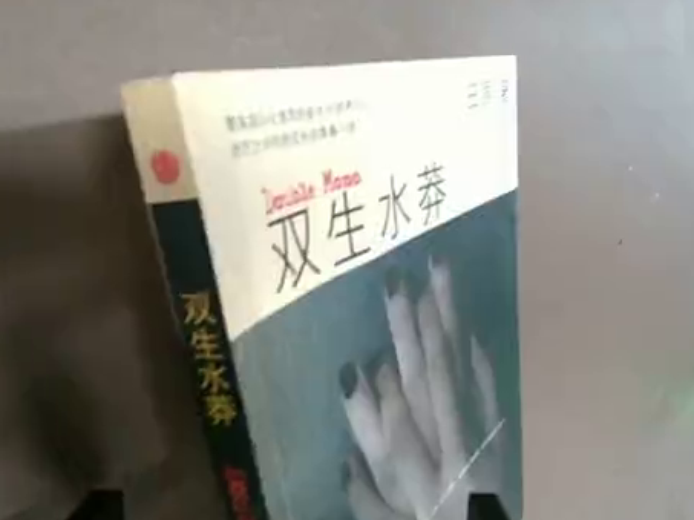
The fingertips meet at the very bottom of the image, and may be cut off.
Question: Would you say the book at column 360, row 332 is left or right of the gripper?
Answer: Right

